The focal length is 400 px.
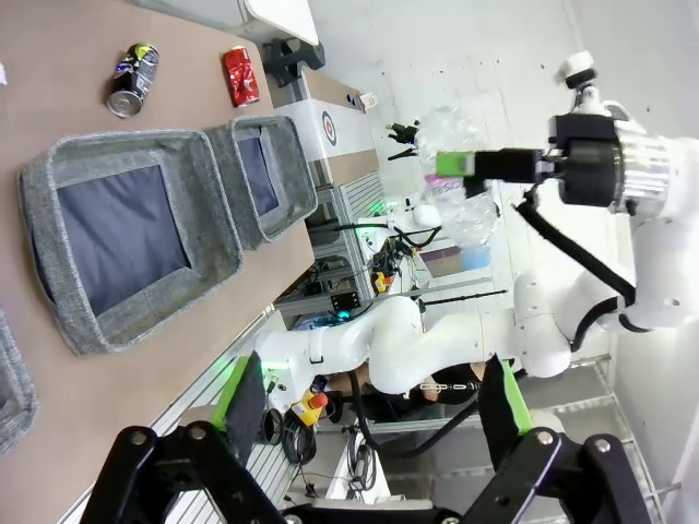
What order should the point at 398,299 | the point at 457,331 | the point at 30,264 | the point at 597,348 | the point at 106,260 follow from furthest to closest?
the point at 597,348, the point at 398,299, the point at 457,331, the point at 106,260, the point at 30,264

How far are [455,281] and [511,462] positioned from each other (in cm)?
331.2

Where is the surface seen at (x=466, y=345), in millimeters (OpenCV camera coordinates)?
(221, 153, 741)

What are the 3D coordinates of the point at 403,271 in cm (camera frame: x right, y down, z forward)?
(31.2, 2.8, 244.4)

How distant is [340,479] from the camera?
1.03 m

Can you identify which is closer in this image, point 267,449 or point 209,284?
point 209,284

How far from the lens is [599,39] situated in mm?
2179

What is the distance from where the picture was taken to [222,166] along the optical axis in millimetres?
610

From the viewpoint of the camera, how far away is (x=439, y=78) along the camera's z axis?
2892 mm

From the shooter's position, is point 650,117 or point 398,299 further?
point 650,117

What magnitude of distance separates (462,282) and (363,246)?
1.52 m

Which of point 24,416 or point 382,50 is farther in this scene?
point 382,50

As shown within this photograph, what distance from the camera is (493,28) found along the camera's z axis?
8.654 feet

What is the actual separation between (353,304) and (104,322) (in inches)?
67.08

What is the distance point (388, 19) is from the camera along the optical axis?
2800mm

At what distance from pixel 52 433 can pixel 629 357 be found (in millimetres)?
3749

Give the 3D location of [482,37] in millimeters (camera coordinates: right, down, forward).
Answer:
(1030, -1828, 2689)

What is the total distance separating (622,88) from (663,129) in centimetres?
56.6

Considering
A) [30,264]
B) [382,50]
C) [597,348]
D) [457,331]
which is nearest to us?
[30,264]

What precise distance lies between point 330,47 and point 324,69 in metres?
0.20

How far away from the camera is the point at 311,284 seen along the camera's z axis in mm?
2173

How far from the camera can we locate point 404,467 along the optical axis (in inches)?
117.36

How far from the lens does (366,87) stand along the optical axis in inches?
120.38
